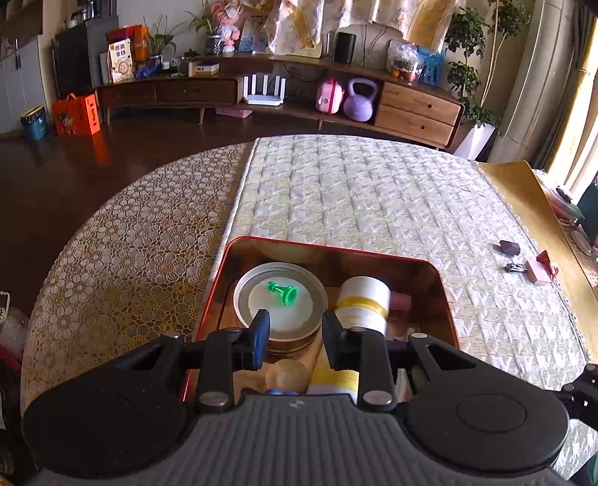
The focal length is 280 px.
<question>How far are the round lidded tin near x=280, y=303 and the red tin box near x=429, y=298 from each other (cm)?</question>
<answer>13.0 cm</answer>
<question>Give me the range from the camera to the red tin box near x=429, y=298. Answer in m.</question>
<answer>0.224 m</answer>
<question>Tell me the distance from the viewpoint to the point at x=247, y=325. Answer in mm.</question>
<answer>201 mm</answer>
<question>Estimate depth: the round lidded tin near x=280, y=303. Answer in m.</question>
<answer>0.225 m</answer>
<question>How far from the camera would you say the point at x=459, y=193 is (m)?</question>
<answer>0.450 m</answer>
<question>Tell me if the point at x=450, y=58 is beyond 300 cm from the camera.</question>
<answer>no</answer>
